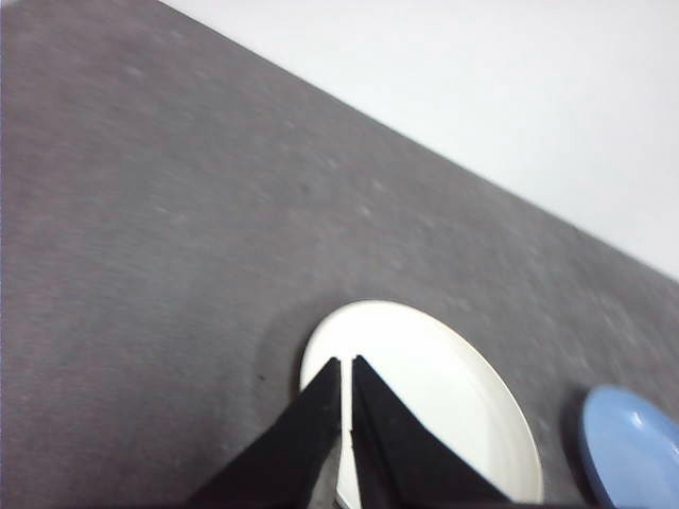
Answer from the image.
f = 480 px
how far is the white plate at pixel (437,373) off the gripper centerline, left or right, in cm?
right by 7.5 centimetres
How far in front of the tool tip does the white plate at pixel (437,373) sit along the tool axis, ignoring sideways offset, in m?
0.243 metres
